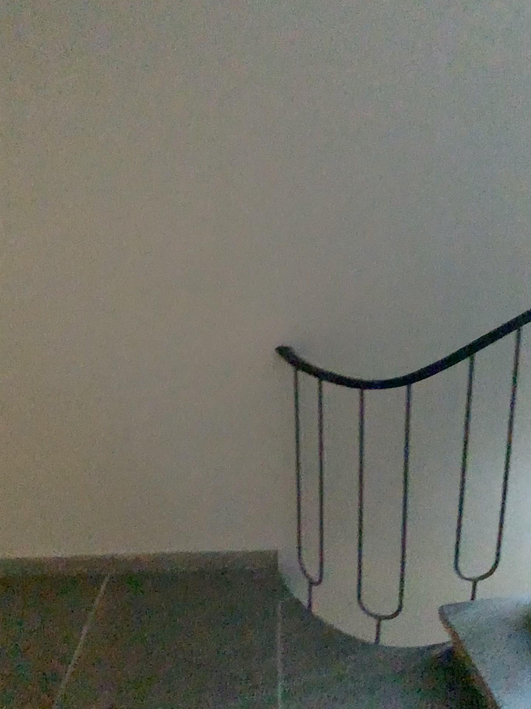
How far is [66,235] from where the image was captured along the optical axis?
1.98 meters

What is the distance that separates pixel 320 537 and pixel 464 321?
3.24ft

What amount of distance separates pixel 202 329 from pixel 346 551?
3.49 feet

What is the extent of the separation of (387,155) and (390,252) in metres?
0.31

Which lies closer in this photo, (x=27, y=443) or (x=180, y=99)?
(x=180, y=99)

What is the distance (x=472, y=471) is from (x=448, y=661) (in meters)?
0.66

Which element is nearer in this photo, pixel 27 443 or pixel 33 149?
pixel 33 149

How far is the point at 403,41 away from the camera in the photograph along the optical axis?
71.3 inches

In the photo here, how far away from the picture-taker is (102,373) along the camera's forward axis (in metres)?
2.13

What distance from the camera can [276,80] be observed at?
1842mm

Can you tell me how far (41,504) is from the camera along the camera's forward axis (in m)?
2.29

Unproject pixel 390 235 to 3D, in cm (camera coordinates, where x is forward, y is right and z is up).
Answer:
(198, 42, 37)

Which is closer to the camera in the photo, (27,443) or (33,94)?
(33,94)

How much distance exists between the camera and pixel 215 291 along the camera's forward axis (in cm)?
204

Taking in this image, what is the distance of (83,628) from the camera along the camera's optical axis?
6.75ft

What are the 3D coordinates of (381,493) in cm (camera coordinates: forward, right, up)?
(228, 46, -57)

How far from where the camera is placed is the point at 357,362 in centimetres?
211

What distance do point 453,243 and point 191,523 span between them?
143 cm

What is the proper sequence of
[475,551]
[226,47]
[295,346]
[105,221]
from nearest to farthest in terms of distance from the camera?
[226,47] < [105,221] < [295,346] < [475,551]

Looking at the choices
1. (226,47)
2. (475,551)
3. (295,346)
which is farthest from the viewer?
(475,551)

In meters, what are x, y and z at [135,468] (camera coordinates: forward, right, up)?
(2.24, -0.49, -0.46)

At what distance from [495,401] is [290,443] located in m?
0.76

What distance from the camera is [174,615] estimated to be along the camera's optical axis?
2.10 metres
